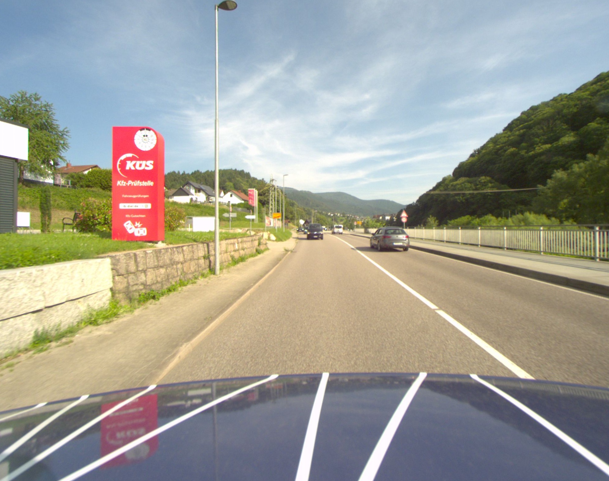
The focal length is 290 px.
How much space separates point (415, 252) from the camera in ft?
48.8

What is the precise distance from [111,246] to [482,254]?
14024mm

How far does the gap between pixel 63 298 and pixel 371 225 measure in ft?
175

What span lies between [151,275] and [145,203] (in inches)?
97.9

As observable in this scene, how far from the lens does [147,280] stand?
6.10 metres

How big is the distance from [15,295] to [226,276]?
18.9 feet

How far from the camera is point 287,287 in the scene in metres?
8.15

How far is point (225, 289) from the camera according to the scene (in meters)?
7.60

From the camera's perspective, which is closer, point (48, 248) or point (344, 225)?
point (48, 248)

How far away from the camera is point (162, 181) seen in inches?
319

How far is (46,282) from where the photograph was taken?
4.07m

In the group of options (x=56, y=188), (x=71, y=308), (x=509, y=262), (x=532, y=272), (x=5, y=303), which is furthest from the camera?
(x=56, y=188)

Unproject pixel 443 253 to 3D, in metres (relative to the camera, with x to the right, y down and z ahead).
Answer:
(7.09, 0.63, 14.09)

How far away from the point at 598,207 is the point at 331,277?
93.2 meters

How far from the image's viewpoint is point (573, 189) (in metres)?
72.6

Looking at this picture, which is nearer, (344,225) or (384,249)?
(384,249)

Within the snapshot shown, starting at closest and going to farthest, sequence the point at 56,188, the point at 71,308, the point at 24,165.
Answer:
the point at 71,308, the point at 24,165, the point at 56,188

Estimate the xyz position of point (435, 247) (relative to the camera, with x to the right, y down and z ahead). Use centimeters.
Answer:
(844, 40, 1776)

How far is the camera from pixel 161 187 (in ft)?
26.7

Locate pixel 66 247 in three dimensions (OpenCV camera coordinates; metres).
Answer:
(-5.08, 0.14, 6.66)

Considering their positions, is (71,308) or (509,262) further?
(509,262)

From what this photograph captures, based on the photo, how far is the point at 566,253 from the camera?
9.71m

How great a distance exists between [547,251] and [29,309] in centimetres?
1462
